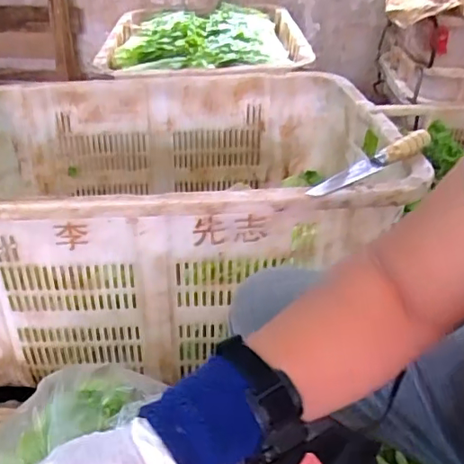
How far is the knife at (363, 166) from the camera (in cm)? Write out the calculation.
Opposite edges: (308, 195), (430, 134)
Physical size parallel to the image plane ≈ 16.2 cm
Size in the image = √((430 − 308)² + (195 − 134)²) = 136 px
Focal length ≈ 530 px
Depth = focal length × physical size ÷ size in the image = 530 × 16.2 ÷ 136 = 63.1 cm
